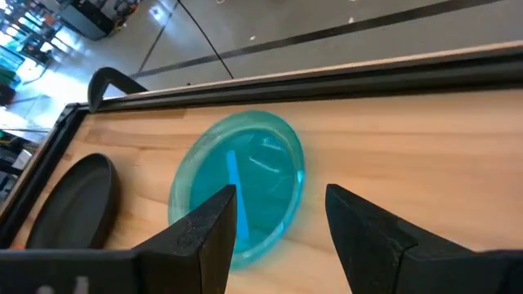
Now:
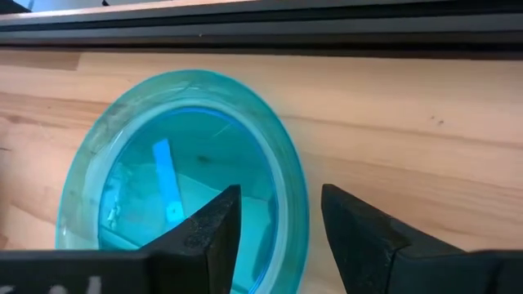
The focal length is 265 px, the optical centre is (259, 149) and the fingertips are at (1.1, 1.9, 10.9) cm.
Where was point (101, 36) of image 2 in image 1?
[194, 99]
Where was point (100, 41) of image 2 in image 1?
[194, 101]
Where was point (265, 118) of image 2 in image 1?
[288, 133]
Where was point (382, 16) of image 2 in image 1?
[344, 78]
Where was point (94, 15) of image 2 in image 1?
[186, 90]
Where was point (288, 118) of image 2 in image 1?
[301, 132]
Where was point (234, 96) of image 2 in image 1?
[272, 123]
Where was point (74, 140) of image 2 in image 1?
[180, 155]
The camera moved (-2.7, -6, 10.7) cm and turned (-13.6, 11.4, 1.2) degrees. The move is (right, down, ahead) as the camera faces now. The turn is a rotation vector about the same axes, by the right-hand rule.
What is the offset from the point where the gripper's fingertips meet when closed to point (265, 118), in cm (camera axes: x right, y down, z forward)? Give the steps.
Same point in image 1: (288, 133)
Lens distortion: small
Without the rotation = (288, 133) rotated by (13.6, -11.4, -1.2) degrees = (234, 68)
Parallax in y = 68 - 118 = -50 px
Pixels from centre = 68 - 149 = -81 px
Depth = (focal length * move down - pixels from centre * move ahead) / parallax = (265 * (-6) - (-81) * 10.7) / (-50) = (-1590 - (-866.7)) / (-50) = -723.3 / (-50) = 14.5 cm
Right of the camera = (x - centre x) * depth / focal length = (265 - 259) * 14.5 / 265 = 0.3 cm
Down from the camera = (y - centre y) * depth / focal length = (118 - 149) * 14.5 / 265 = -1.7 cm
Offset = (right, down, depth) - fingertips = (0.3, -1.7, 14.5) - (1.1, 1.9, 10.9) = (-0.8, -3.6, 3.6) cm
Between the fingers? no
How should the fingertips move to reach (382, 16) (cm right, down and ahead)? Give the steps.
Same point in image 1: (344, 78)
Lens distortion: small
Without the rotation = (344, 78) rotated by (13.6, -11.4, -1.2) degrees = (292, 8)
Parallax in x = 292 - 382 = -90 px
Pixels from centre = 292 - 259 = 33 px
Depth = (focal length * move right - pixels from centre * move ahead) / parallax = (265 * (-2.7) - 33 * 10.7) / (-90) = (-715.5 - 353.1) / (-90) = -1068.6 / (-90) = 11.9 cm
Right of the camera = (x - centre x) * depth / focal length = (382 - 259) * 11.9 / 265 = 5.5 cm
Down from the camera = (y - centre y) * depth / focal length = (16 - 149) * 11.9 / 265 = -6.0 cm
Offset = (right, down, depth) - fingertips = (5.5, -6.0, 11.9) - (1.1, 1.9, 10.9) = (4.4, -7.9, 1.0) cm
Between the fingers? no
